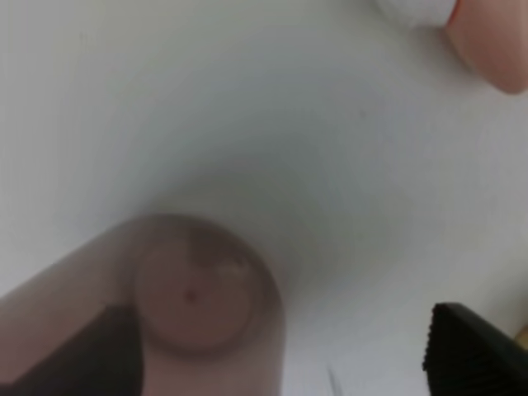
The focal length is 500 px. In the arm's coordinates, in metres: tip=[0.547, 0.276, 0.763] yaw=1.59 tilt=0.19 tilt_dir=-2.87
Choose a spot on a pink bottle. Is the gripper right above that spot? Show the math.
Pink bottle: at (487, 30)
Where the gripper would land: (284, 263)
Offset right in the image ≈ 0.047 m
Offset up in the image ≈ 0.069 m
Image right, in the arm's axes = (cos(yaw), sin(yaw)) = (cos(1.59), sin(1.59)) = (-0.019, 1.000)
Image up, in the arm's axes = (-sin(yaw), cos(yaw)) = (-1.000, -0.019)
Move = offset right · image right + offset up · image up = 0.047 · (-0.019, 1.000) + 0.069 · (-1.000, -0.019) = (-0.070, 0.046) m
Target = tip + move = (0.547, 0.276) + (-0.070, 0.046) = (0.477, 0.322) m
Distance to move = √((-0.070)² + 0.046²) = 0.084 m
Lined up (within 0.02 m)? 0.084 ≥ 0.02, so no
